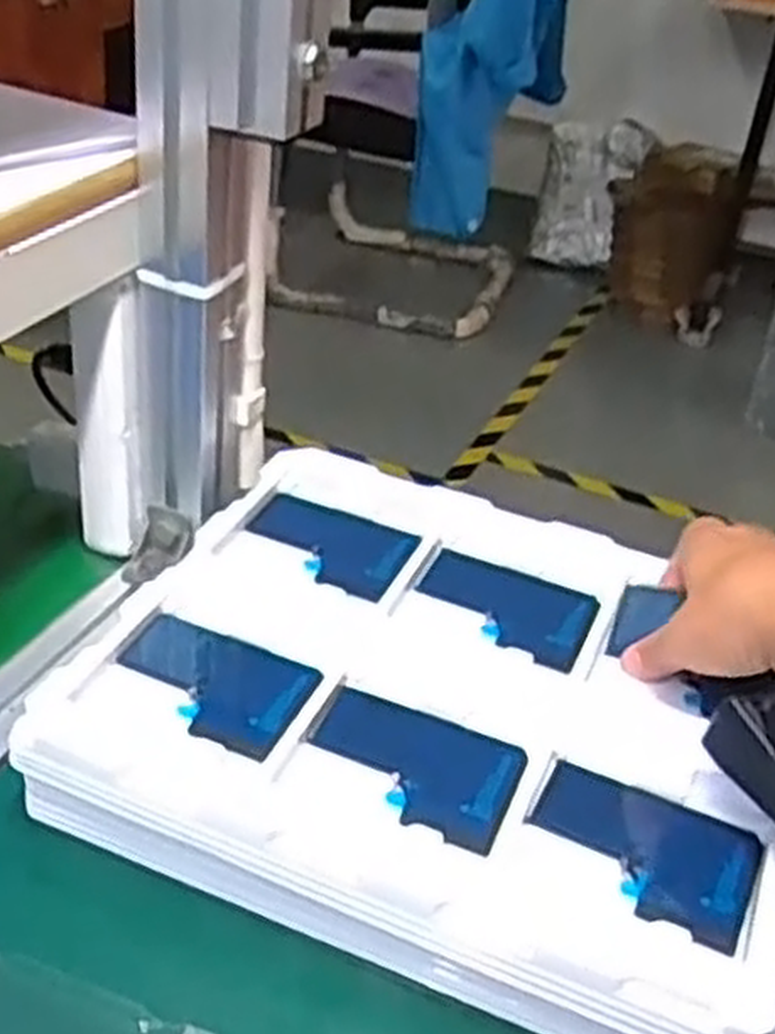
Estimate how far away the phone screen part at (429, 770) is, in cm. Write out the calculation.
Opposite edges: (311, 732), (509, 807)
True size ≈ 9.2 cm
Size in pixels = √((509 − 311)² + (807 − 732)²) = 212 px
Focal length ≈ 1180 px
Depth = focal length × true size ÷ size in pixels = 1180 × 9.2 ÷ 212 = 51.2 cm
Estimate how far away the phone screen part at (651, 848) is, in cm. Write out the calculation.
Opposite edges: (536, 805), (751, 899)
True size ≈ 9.7 cm
Size in pixels = √((751 − 536)² + (899 − 805)²) = 235 px
Depth = focal length × true size ÷ size in pixels = 1180 × 9.7 ÷ 235 = 48.7 cm
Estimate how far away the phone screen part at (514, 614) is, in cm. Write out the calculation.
Opposite edges: (428, 567), (586, 639)
True size ≈ 9.0 cm
Size in pixels = √((586 − 428)² + (639 − 567)²) = 174 px
Depth = focal length × true size ÷ size in pixels = 1180 × 9.0 ÷ 174 = 61.0 cm
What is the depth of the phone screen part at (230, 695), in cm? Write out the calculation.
Opposite edges: (120, 651), (293, 719)
True size ≈ 8.5 cm
Size in pixels = √((293 − 120)² + (719 − 651)²) = 186 px
Depth = focal length × true size ÷ size in pixels = 1180 × 8.5 ÷ 186 = 53.9 cm
